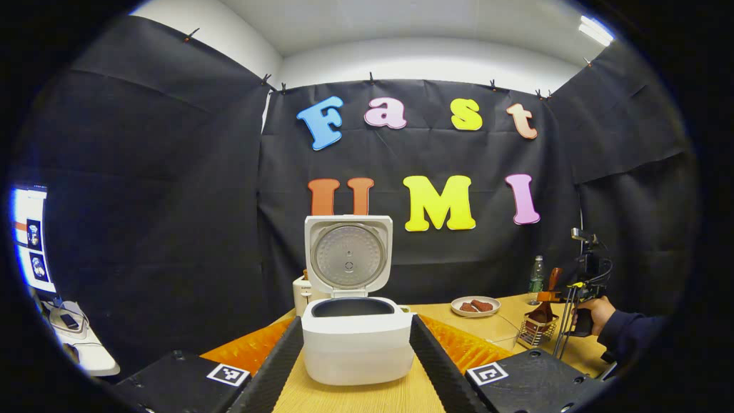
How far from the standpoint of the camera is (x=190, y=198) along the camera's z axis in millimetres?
681

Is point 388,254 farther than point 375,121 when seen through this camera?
No

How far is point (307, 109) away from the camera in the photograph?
1.117m

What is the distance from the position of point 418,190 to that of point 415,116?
1.458ft

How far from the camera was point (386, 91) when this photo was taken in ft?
3.628

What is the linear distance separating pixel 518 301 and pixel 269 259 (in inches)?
44.05

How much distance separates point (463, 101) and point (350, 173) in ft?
2.508

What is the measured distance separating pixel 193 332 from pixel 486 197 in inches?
56.42

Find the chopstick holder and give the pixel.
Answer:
(536, 331)

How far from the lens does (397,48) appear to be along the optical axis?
1250 mm

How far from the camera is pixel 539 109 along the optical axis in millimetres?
945

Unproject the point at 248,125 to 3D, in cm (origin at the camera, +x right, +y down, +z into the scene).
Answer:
(-58.2, -46.5, 95.6)

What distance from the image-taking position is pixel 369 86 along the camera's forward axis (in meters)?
1.118

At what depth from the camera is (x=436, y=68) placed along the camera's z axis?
1.147m

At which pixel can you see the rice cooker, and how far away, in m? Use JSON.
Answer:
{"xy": [356, 338], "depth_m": 0.290}

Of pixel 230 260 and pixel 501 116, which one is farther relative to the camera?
pixel 501 116

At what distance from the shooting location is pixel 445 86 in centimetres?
105.7

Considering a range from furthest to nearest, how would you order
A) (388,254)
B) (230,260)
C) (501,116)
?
(501,116), (230,260), (388,254)

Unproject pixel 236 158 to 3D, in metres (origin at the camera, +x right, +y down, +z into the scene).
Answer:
(-0.587, -0.257, 0.896)
